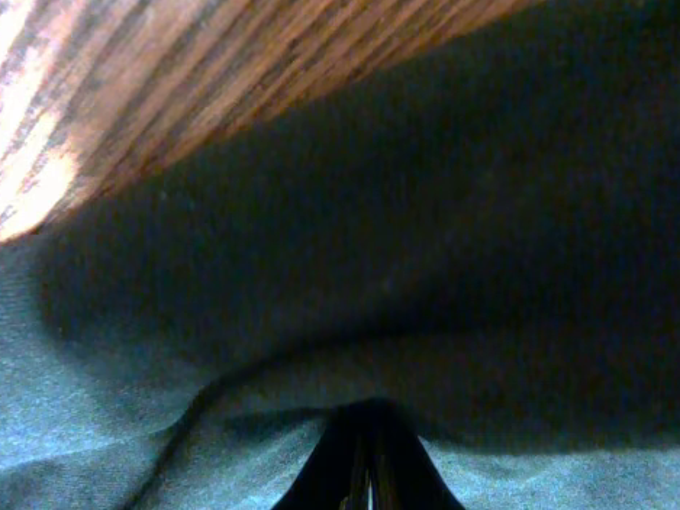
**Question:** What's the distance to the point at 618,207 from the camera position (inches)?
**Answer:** 2.8 inches

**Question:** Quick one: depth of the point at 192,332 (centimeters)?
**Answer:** 8.4 centimeters

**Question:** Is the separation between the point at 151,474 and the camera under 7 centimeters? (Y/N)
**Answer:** N

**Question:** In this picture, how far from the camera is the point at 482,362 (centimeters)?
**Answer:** 8.7 centimeters

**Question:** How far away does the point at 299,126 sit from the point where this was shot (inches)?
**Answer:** 2.5 inches

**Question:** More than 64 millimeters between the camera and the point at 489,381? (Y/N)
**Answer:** Y

